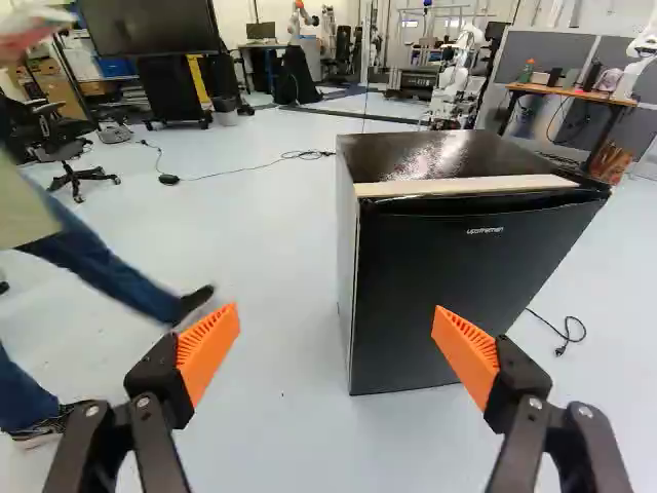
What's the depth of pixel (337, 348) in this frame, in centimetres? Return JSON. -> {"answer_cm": 105.4}
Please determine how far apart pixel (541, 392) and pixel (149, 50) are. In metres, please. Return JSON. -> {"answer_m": 4.806}
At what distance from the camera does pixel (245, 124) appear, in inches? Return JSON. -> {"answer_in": 170.1}
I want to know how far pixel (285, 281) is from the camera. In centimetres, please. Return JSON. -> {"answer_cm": 136.6}
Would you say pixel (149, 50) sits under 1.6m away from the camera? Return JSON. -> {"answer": false}
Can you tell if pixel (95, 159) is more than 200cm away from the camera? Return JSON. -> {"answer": true}
